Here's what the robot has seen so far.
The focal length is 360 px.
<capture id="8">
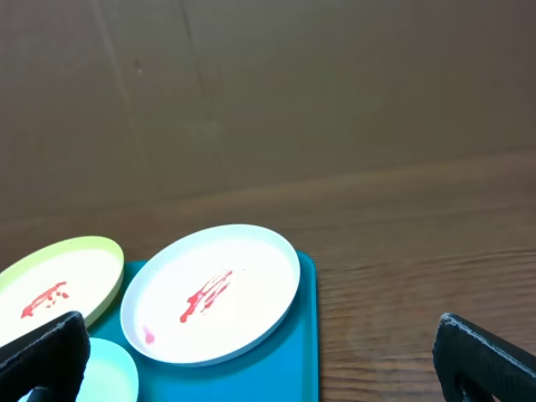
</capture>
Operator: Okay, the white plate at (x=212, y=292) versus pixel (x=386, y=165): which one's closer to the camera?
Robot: the white plate at (x=212, y=292)
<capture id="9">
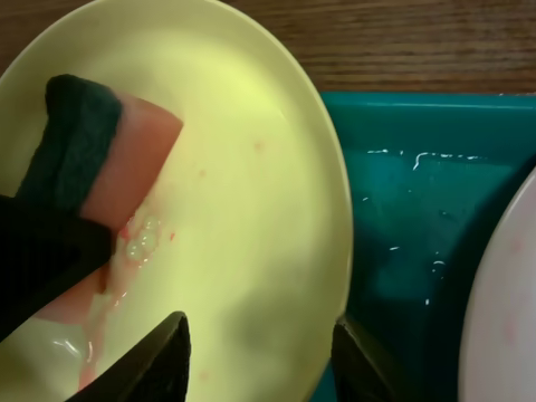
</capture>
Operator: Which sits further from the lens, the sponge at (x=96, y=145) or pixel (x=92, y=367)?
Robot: pixel (x=92, y=367)
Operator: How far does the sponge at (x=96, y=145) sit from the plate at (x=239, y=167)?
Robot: 5.2 cm
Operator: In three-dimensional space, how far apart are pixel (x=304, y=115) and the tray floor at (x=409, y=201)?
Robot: 4.7 cm
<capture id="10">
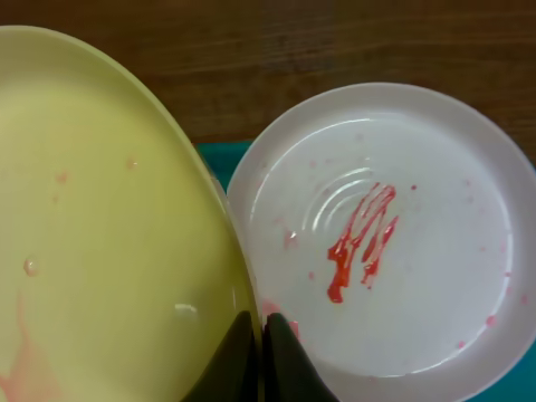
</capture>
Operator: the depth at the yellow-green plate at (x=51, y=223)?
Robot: 12.5 cm
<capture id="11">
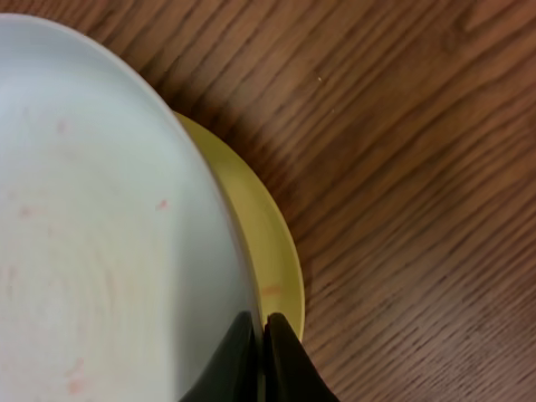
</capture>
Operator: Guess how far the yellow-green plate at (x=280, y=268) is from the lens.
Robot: 16.6 cm
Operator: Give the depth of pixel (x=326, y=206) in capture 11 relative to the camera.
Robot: 16.5 cm
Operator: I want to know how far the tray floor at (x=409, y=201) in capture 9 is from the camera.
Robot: 12.7 cm
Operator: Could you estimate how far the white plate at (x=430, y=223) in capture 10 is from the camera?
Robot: 22.1 cm
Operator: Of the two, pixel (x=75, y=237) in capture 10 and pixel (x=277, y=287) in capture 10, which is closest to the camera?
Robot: pixel (x=75, y=237) in capture 10
